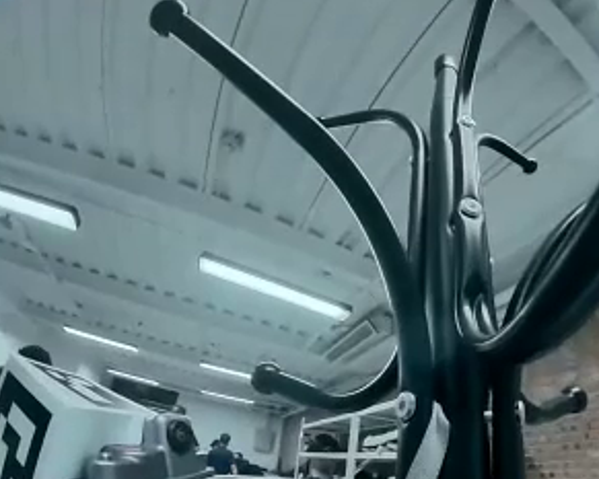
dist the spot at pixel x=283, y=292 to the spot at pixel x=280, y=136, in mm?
That's roughly 1108 mm.
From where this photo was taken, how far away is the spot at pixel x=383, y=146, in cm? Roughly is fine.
Roughly 173 cm.
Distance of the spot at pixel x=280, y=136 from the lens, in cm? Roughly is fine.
About 189 cm.
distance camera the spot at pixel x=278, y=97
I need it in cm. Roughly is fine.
It's about 16 cm away.
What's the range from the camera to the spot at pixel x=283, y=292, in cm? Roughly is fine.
Somewhere near 241 cm.
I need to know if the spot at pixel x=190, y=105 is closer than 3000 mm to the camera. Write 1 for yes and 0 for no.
1
